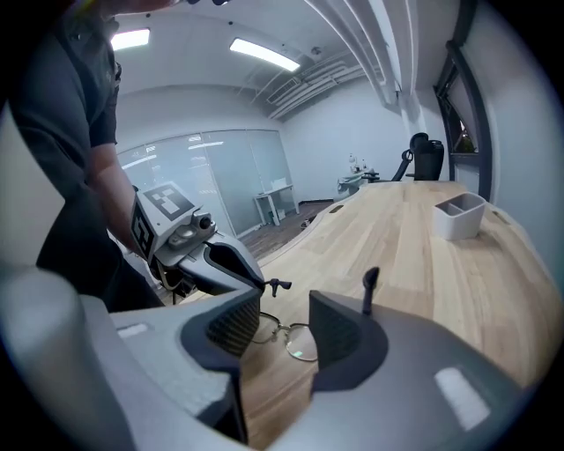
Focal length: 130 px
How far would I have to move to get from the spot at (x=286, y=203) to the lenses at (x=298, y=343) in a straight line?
3.72 m.
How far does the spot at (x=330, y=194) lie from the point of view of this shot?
3.47 m.
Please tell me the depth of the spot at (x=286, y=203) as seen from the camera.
3.79 m.
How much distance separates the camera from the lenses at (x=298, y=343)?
0.14 m.
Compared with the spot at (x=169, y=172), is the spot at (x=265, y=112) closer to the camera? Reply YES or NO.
NO.
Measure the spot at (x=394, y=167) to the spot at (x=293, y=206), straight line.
2.76 m.
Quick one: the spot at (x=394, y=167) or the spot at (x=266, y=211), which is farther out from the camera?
The spot at (x=266, y=211).
